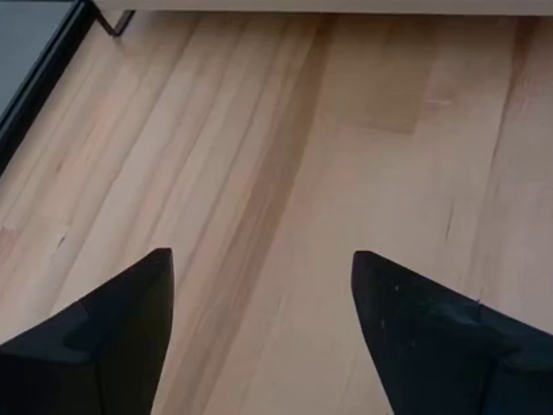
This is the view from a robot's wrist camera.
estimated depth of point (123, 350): 66 mm
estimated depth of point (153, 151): 340 mm
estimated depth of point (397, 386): 88 mm
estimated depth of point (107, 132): 362 mm
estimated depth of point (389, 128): 294 mm
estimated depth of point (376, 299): 95 mm
